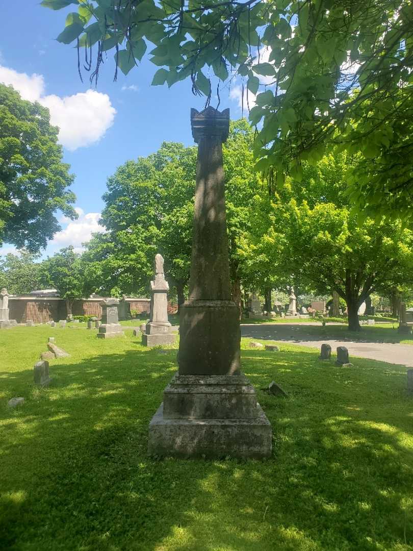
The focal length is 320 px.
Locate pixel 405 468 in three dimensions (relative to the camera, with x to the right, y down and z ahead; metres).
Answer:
(2.11, 2.04, 3.35)

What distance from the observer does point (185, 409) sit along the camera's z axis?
386 cm

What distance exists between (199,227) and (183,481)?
3.07 meters

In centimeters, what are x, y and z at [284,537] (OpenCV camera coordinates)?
(61, 205, 246)

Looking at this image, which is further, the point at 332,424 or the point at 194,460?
the point at 332,424

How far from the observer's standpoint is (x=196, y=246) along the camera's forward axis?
14.7 ft

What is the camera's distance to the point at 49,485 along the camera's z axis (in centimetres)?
307

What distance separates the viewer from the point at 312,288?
2505cm

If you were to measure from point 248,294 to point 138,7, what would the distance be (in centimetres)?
4124

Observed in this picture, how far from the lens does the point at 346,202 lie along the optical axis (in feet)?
56.0

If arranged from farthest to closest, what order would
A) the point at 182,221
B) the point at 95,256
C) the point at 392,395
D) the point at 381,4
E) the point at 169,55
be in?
the point at 95,256, the point at 182,221, the point at 392,395, the point at 381,4, the point at 169,55

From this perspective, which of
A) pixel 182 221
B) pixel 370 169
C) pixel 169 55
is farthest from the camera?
pixel 182 221

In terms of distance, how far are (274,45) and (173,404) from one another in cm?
396

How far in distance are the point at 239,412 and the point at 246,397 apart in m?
0.19

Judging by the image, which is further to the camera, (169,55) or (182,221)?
(182,221)

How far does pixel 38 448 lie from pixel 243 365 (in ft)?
18.9

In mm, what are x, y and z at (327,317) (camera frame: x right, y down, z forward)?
(14863, 5100, 38781)

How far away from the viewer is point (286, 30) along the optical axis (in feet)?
8.95

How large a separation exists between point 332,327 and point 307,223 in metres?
10.7

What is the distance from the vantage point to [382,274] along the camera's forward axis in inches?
691

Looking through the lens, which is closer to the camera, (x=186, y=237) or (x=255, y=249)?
(x=255, y=249)

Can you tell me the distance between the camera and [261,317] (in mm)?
35312

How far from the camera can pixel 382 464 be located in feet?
11.3
